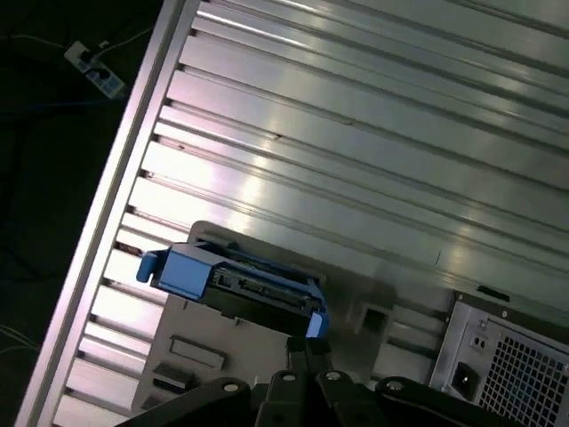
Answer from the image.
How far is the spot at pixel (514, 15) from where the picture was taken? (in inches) 14 inches
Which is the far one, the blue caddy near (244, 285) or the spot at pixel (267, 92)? the spot at pixel (267, 92)
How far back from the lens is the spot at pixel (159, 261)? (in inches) 8 inches
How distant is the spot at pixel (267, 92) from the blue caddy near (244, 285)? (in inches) 9 inches
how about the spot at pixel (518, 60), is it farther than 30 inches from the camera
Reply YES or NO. NO
